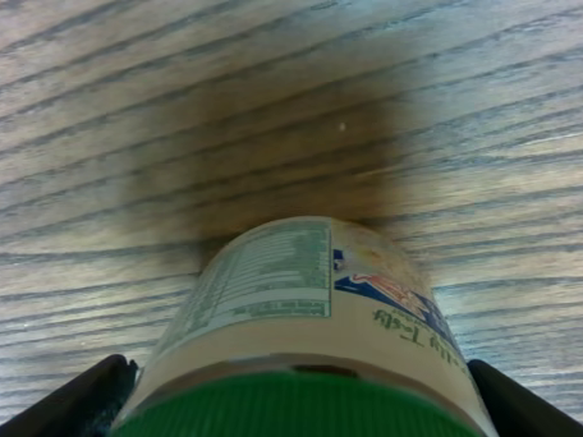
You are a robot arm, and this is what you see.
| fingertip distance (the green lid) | 4 cm |
